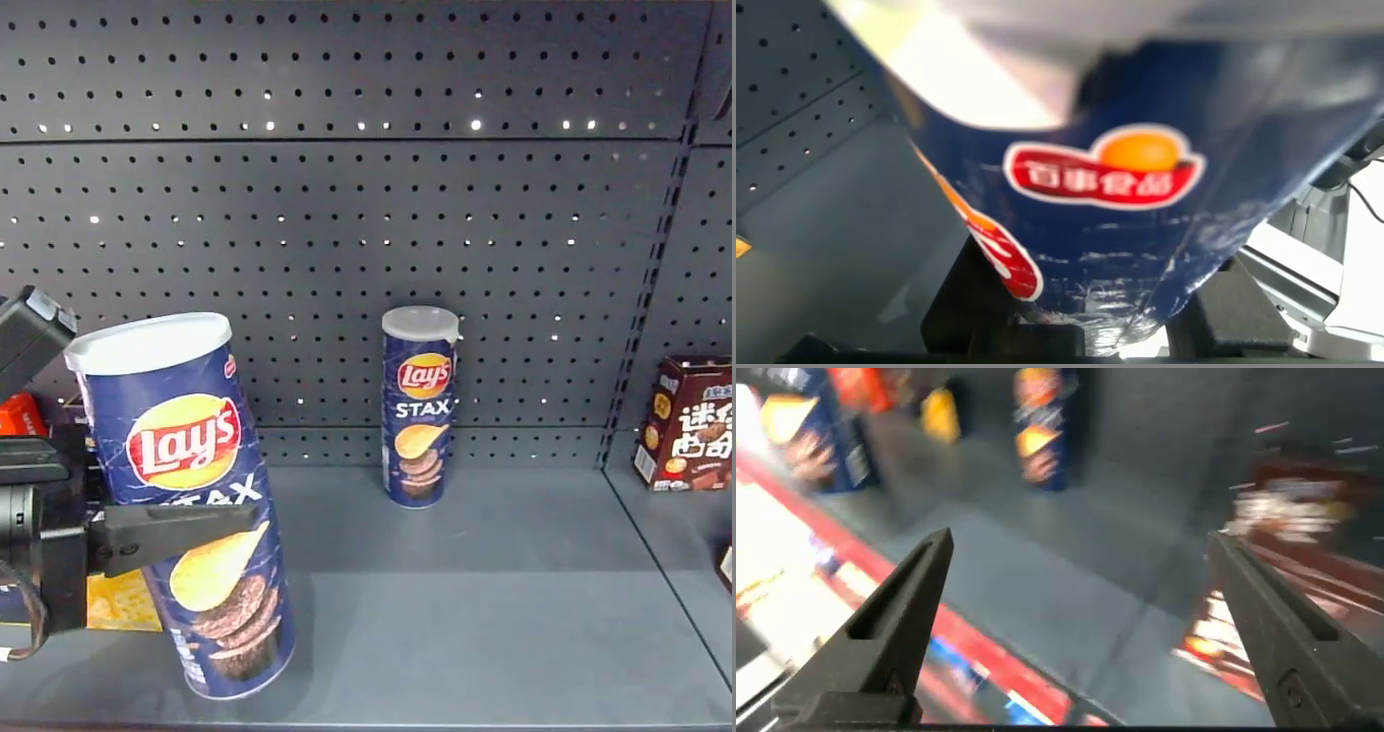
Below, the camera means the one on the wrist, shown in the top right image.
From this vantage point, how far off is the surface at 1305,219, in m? The surface at 1305,219 sits about 0.376 m away.
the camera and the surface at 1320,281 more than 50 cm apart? No.
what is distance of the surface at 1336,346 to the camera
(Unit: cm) About 30.8 cm from the camera.
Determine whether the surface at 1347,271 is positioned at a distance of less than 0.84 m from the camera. Yes.
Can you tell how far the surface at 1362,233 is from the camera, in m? Approximately 0.362 m.
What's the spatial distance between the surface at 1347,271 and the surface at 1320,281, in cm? Roughly 3.4 cm.
